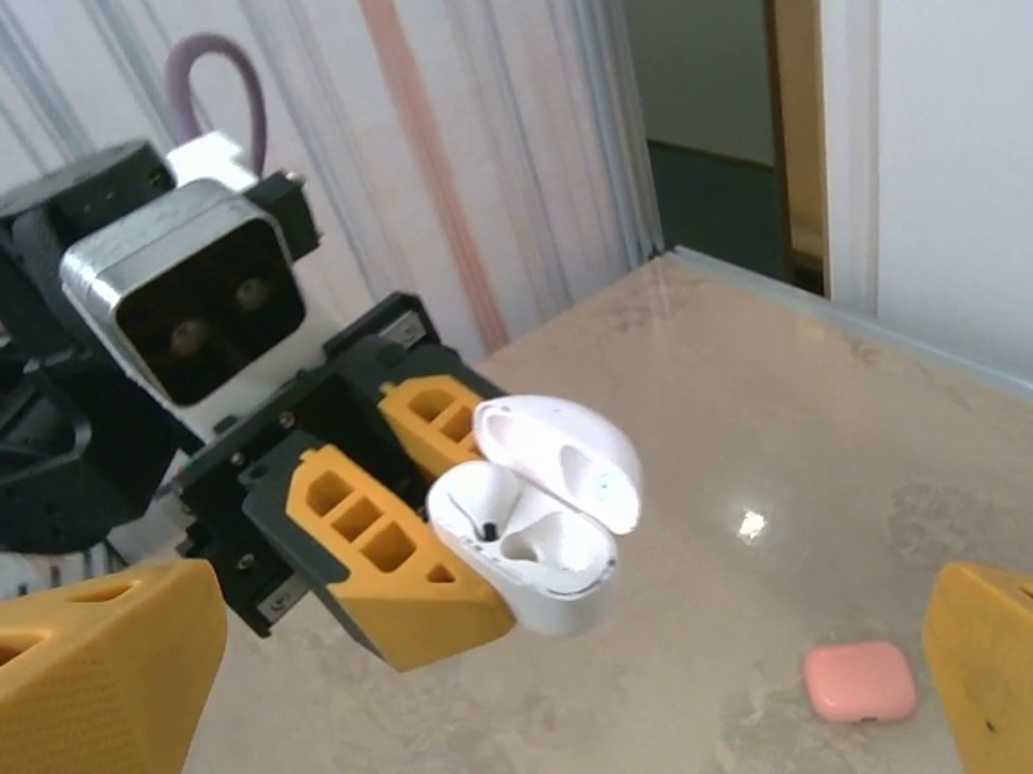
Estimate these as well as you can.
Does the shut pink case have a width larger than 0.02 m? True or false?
True

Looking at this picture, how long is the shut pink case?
Tip to tip, the shut pink case measures about 0.062 m.

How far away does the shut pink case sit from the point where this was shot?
The z-distance from the camera to the shut pink case is 0.413 m.

